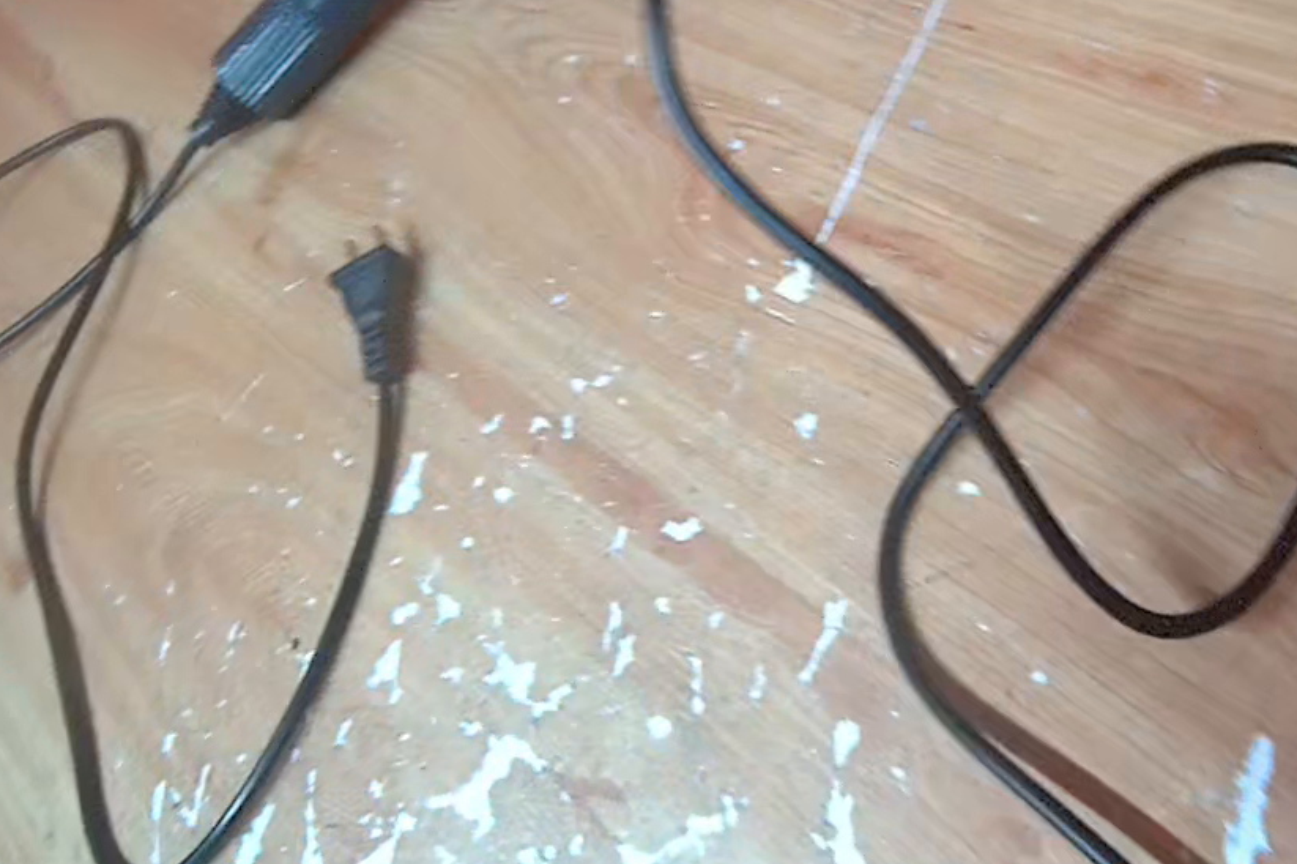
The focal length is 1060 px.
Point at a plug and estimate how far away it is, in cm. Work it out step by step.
Position in the image: (375, 281)
Endpoints: (371, 248), (371, 382)
Size in the image = 382 − 248 = 134 px
Actual size ≈ 4.5 cm
Depth = focal length × actual size ÷ size in the image = 1060 × 4.5 ÷ 134 = 35.6 cm
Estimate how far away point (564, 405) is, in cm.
33.3
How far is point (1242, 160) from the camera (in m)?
0.283
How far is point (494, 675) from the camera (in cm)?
30.3
